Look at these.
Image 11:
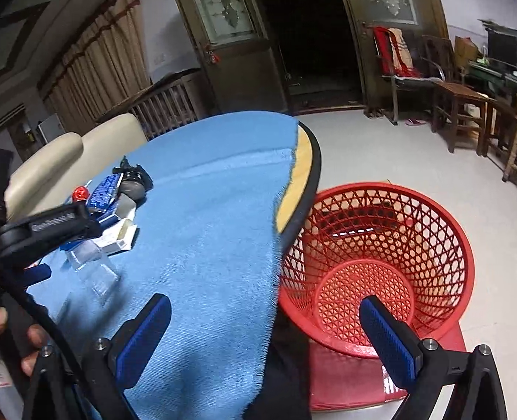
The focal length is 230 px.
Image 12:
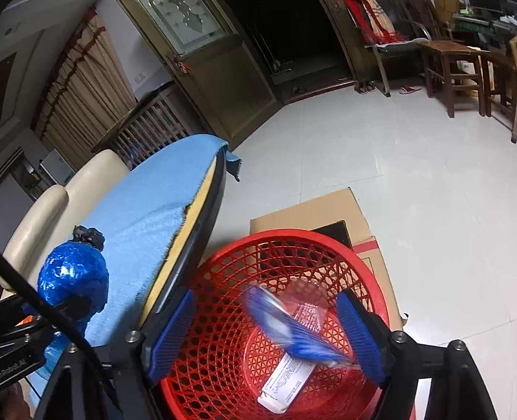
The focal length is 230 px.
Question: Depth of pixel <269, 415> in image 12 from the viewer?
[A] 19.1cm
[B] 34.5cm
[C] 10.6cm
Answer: A

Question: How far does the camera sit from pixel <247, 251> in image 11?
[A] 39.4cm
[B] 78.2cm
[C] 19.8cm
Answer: C

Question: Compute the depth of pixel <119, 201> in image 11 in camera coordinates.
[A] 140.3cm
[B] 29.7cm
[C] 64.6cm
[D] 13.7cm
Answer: B

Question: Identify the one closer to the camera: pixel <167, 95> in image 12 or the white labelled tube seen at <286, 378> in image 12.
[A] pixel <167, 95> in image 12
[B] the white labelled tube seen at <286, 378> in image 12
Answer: B

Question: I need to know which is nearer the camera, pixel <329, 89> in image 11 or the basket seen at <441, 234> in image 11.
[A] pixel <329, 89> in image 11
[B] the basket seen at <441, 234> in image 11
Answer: B

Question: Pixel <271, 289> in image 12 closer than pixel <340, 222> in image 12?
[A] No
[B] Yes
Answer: B

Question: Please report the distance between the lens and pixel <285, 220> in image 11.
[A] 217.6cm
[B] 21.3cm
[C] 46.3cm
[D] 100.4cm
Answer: B

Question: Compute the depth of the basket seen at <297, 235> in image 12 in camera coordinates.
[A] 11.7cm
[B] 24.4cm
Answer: B

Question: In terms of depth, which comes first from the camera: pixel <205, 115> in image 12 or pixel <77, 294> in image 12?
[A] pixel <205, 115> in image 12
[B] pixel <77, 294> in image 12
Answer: B

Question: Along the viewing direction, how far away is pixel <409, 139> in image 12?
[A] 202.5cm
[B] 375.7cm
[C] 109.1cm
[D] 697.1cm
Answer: C

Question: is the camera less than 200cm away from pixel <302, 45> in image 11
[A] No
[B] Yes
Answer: A

